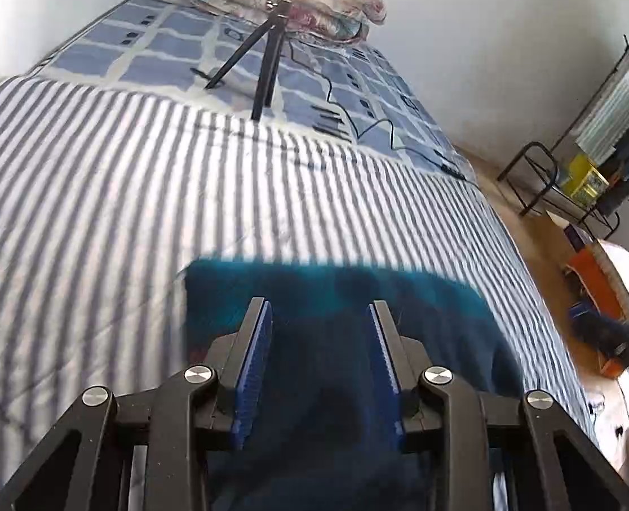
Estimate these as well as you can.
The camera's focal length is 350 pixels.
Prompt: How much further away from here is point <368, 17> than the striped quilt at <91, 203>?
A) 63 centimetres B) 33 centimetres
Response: A

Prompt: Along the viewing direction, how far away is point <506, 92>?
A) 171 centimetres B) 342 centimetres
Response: A

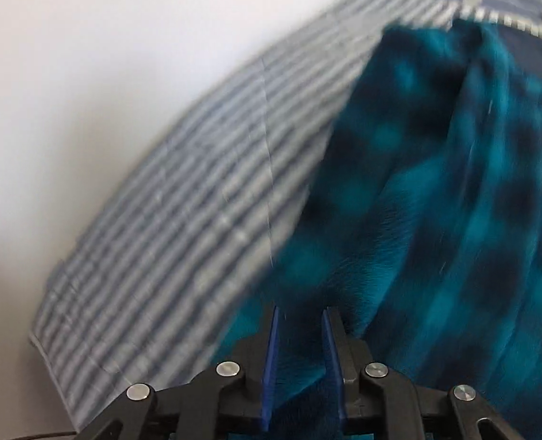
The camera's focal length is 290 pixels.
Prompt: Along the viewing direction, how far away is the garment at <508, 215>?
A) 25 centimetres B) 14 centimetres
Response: B

